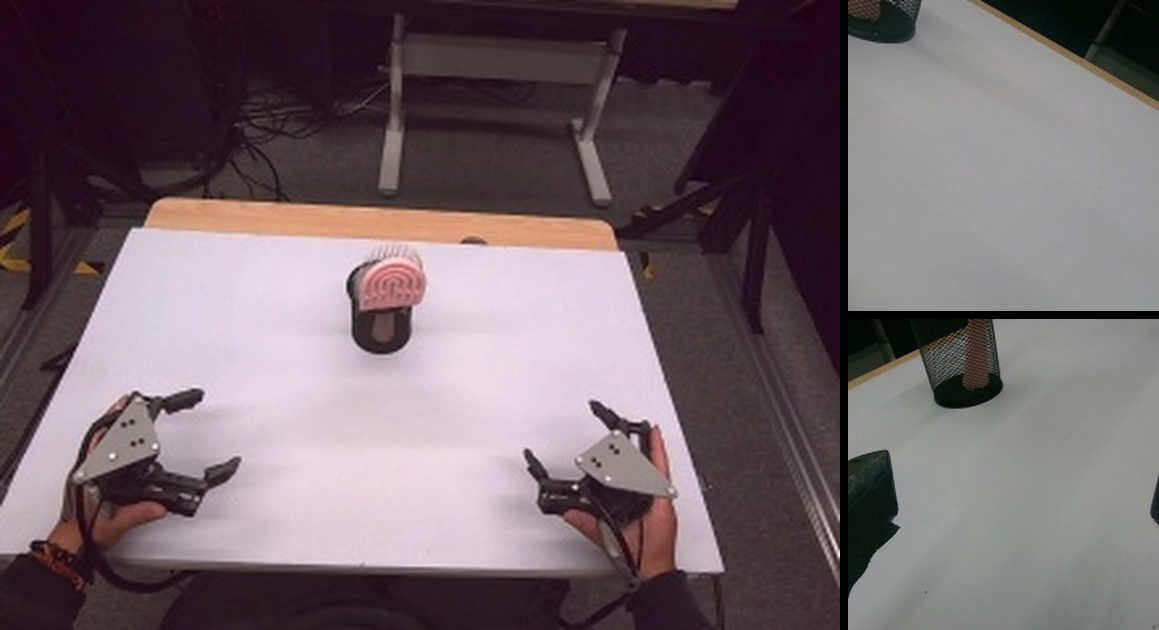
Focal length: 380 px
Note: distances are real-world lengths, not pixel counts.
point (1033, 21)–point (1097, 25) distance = 30.5 centimeters
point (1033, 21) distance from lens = 178.8 centimeters
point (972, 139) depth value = 24.5 centimeters
